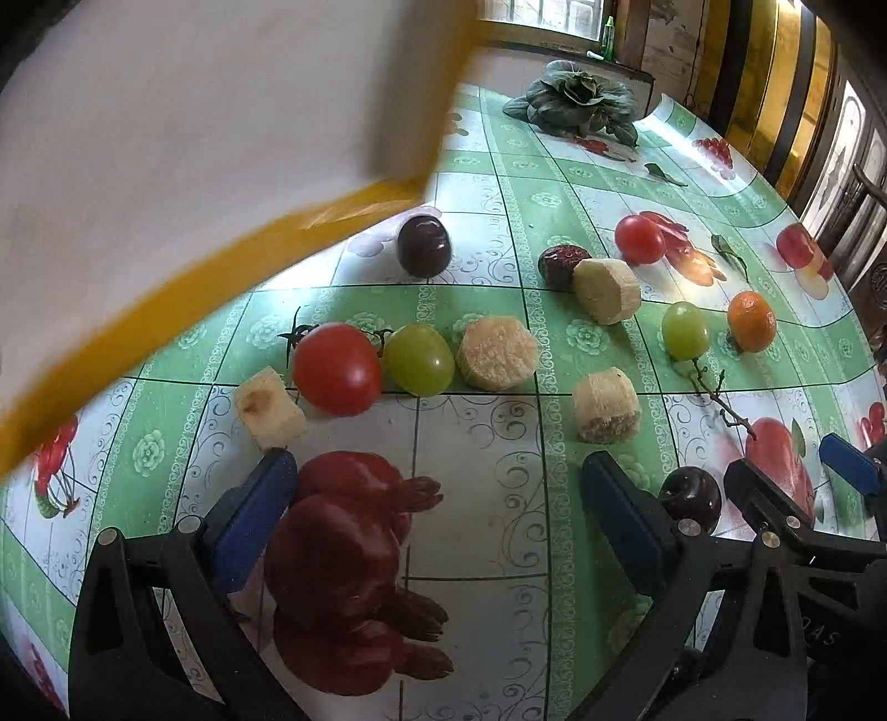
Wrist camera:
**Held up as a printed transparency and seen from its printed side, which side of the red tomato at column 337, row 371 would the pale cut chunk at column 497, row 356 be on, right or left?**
Right.

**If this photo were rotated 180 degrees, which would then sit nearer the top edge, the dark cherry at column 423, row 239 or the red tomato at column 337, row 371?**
The red tomato.

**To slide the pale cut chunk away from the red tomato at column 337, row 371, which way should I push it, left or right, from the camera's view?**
Right.

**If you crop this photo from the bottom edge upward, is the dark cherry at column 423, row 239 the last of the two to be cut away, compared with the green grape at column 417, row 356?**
Yes.

